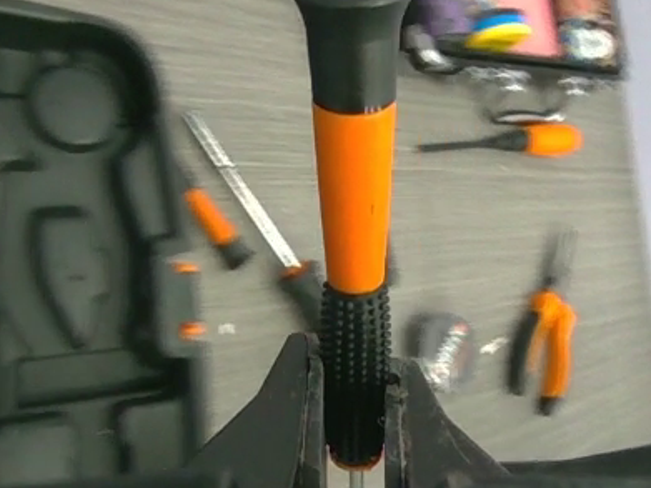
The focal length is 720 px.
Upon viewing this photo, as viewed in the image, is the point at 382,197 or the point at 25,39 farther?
the point at 25,39

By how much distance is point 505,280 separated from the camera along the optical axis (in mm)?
563

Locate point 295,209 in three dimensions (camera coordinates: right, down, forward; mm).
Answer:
(-17, -21, 437)

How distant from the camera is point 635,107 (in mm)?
776

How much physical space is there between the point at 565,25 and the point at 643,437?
39.6cm

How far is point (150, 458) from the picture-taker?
0.308m

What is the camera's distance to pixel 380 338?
12.3 centimetres

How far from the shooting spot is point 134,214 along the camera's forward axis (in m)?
0.325

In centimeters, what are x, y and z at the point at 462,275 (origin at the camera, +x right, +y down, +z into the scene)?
(10.2, 2.4, 52.9)

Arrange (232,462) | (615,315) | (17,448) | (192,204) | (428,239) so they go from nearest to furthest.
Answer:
(232,462), (17,448), (192,204), (428,239), (615,315)

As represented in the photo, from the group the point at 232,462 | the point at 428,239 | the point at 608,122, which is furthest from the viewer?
the point at 608,122

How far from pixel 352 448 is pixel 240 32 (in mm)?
344

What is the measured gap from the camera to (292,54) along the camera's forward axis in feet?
1.495

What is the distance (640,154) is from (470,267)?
1.110 feet

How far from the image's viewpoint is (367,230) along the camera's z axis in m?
0.109

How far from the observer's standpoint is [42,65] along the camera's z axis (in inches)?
12.91

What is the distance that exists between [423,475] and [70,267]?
259 mm

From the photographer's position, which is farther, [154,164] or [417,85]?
[417,85]

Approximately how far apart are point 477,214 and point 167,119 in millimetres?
290

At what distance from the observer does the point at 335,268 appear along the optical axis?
0.115 meters

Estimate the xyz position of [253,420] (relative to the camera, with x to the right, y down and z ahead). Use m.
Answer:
(-0.010, 0.025, 0.101)

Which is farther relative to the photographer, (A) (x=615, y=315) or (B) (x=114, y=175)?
(A) (x=615, y=315)

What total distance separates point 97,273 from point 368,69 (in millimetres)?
248
